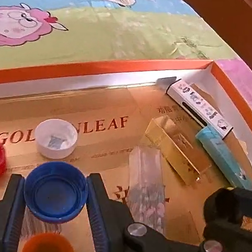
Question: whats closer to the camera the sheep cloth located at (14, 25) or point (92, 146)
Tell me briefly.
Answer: Should be point (92, 146).

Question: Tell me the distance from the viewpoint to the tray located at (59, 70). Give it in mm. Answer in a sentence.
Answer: The tray located at (59, 70) sits about 200 millimetres away.

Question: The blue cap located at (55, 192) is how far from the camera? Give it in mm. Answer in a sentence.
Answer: I'd estimate 118 millimetres.

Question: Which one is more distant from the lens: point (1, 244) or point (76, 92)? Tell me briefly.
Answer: point (76, 92)

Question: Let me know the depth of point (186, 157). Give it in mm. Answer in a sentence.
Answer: It's about 190 millimetres away.

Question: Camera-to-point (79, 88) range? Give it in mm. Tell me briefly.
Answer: Looks like 224 millimetres.

